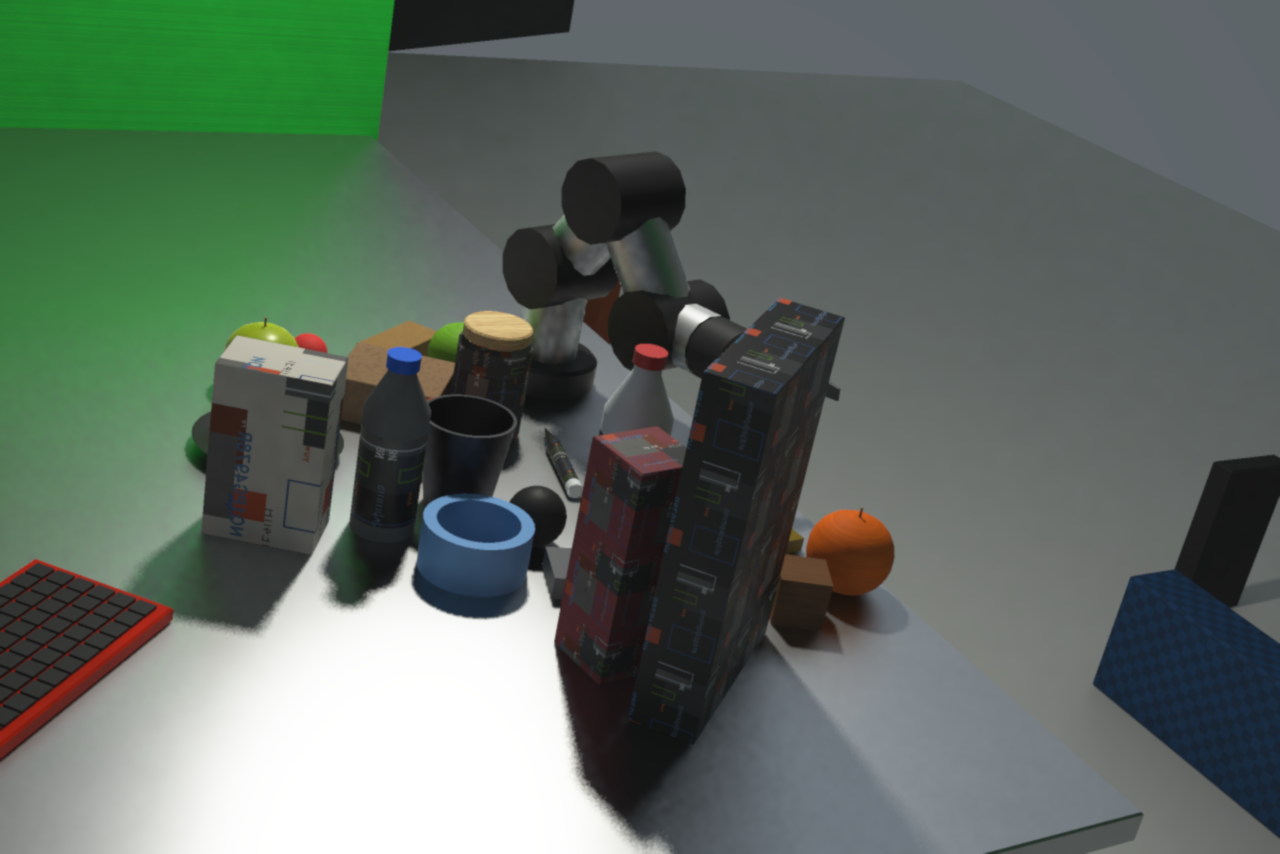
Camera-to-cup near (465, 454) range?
about 1.5 m
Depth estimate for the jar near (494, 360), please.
about 1.7 m
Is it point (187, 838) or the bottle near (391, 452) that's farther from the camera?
the bottle near (391, 452)
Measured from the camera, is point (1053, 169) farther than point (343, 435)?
yes
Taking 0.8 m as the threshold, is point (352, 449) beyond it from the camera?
yes
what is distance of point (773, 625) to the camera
about 1.5 m
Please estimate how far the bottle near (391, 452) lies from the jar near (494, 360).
about 0.2 m
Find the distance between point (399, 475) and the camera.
about 1.5 m
